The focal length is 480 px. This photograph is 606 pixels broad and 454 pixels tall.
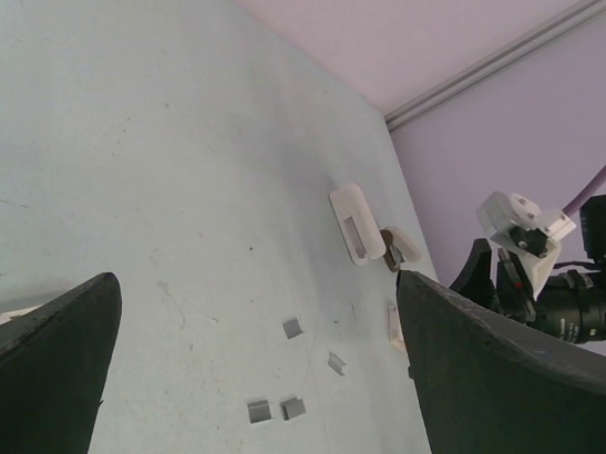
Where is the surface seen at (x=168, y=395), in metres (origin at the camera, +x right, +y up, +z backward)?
(-0.095, -0.120, -0.329)

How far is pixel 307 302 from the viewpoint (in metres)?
0.51

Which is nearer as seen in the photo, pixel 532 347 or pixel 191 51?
pixel 532 347

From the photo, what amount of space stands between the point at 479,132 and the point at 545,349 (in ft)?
2.94

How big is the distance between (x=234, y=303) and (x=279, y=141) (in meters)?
0.25

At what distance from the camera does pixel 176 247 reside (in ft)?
1.28

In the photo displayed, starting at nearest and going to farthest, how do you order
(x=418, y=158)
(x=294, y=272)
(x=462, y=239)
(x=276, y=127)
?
(x=294, y=272) < (x=276, y=127) < (x=462, y=239) < (x=418, y=158)

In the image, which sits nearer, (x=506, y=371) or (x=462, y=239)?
(x=506, y=371)

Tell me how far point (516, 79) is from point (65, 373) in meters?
0.95

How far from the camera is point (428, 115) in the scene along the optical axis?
38.58 inches

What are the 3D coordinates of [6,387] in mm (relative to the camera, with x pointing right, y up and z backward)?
(-52, -28, -79)

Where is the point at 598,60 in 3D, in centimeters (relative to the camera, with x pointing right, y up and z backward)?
(48.6, 27.5, -82.4)

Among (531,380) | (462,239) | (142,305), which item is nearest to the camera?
(531,380)

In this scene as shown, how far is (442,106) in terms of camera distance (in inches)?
37.98

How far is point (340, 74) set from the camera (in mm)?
849

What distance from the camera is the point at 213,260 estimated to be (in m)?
0.42

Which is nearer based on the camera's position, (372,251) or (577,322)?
(577,322)

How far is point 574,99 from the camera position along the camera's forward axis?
0.83 metres

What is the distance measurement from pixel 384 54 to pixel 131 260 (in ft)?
2.10

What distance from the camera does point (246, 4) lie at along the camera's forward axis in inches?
26.29

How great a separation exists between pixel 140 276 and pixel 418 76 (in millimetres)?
724

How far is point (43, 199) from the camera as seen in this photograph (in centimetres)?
30.8

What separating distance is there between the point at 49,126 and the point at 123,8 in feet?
0.62
